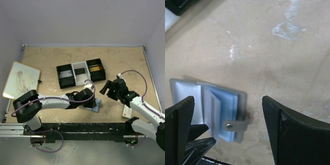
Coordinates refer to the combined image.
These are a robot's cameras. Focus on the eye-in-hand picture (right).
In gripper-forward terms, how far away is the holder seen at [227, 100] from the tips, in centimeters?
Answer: Estimated 3.8 cm.
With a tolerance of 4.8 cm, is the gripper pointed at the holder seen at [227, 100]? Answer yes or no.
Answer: no
